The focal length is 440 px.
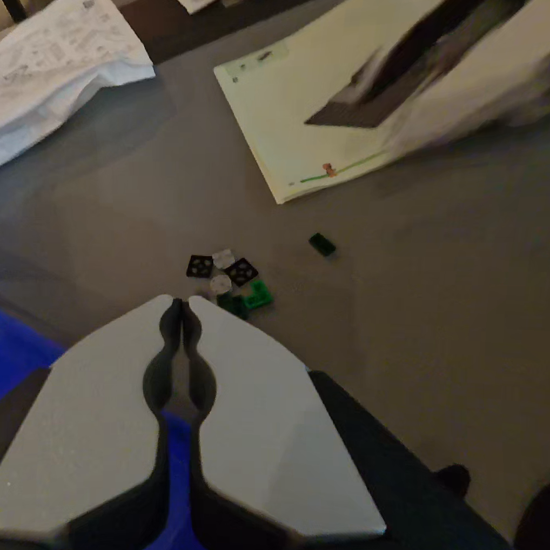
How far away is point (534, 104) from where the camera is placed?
8.26 inches

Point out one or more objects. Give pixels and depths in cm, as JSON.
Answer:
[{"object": "open booklet", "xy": [301, 104], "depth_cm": 37.3}, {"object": "grey table", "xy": [425, 317], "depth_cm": 26.3}]

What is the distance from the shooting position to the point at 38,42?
0.43 m

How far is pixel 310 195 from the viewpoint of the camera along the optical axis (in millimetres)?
321

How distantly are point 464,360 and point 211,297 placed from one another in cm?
14.4

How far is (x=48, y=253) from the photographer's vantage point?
30.8 cm

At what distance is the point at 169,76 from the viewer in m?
0.42

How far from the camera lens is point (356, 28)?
40.1 centimetres

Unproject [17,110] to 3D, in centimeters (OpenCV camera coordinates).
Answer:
(-21.7, -13.6, 34.4)

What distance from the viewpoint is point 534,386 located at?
0.24m

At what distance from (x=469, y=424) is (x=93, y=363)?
0.20 m

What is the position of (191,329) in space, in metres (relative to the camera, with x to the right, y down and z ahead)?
(-0.023, 0.015, 0.110)

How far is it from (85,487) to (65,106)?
15.11 inches

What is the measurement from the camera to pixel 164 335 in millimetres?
104
